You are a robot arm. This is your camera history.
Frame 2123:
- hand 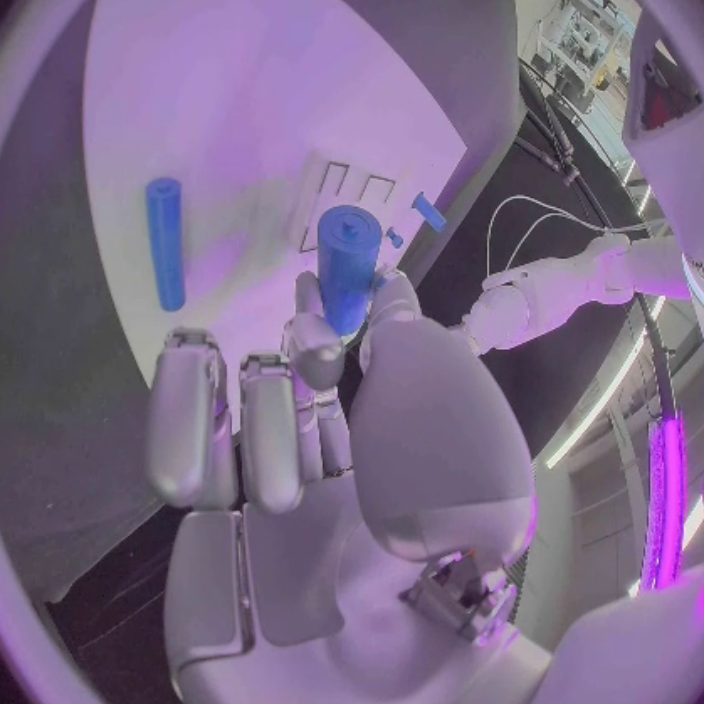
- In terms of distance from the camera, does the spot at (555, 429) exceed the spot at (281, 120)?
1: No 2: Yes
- 2
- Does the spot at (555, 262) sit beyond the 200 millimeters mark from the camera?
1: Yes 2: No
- 1
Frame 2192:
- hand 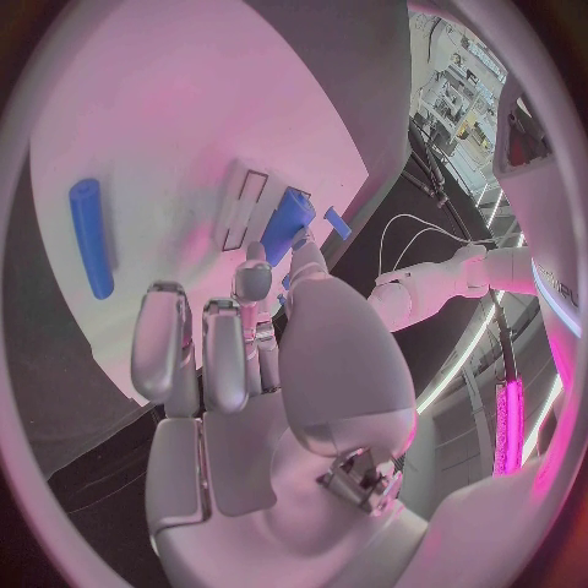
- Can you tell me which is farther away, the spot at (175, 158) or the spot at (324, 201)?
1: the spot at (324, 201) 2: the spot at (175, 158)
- 1
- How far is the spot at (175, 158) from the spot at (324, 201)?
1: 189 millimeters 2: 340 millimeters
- 1
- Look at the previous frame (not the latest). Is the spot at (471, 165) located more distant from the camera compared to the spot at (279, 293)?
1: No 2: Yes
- 2
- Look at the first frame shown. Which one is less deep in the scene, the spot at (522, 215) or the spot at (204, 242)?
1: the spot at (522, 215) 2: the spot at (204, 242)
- 2
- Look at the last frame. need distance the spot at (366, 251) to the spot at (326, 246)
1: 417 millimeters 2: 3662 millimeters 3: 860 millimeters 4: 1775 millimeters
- 1
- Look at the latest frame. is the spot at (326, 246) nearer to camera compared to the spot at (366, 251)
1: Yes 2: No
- 1
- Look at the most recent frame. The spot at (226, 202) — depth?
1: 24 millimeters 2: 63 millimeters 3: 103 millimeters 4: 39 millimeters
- 3
